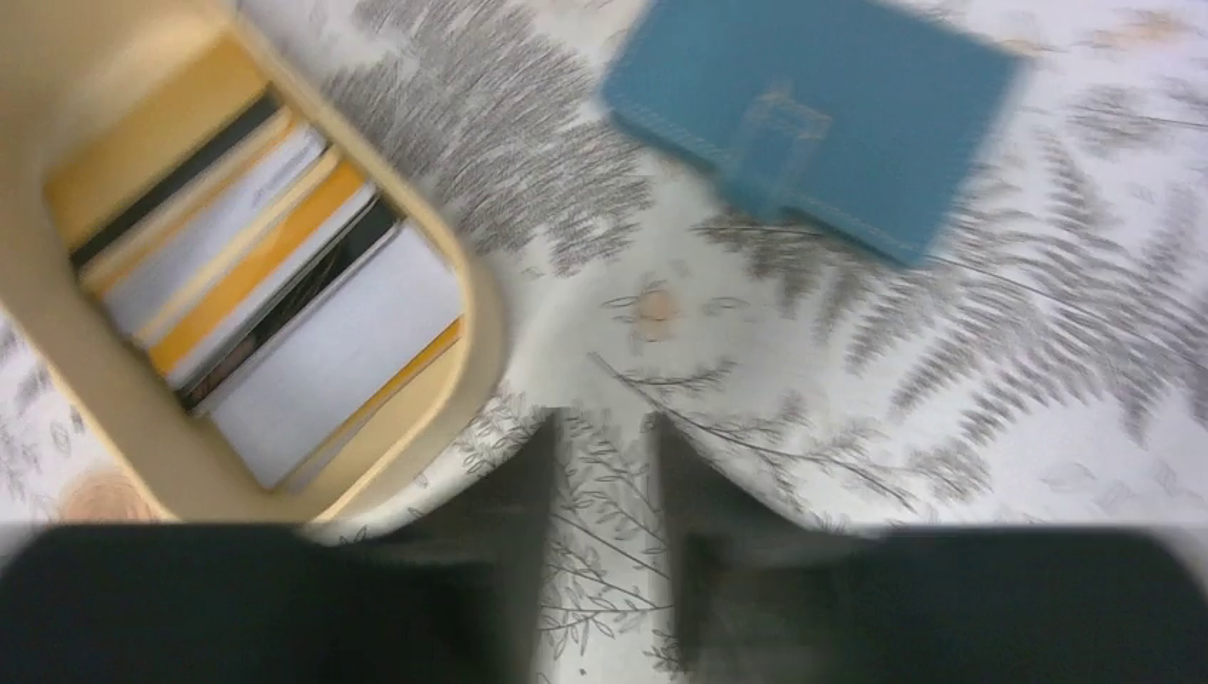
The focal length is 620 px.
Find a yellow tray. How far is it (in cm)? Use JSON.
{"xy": [90, 53], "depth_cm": 20.7}
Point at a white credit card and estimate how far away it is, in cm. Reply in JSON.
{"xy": [375, 324], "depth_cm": 18.6}
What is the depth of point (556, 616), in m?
0.183
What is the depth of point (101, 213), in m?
0.197
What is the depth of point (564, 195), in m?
0.199
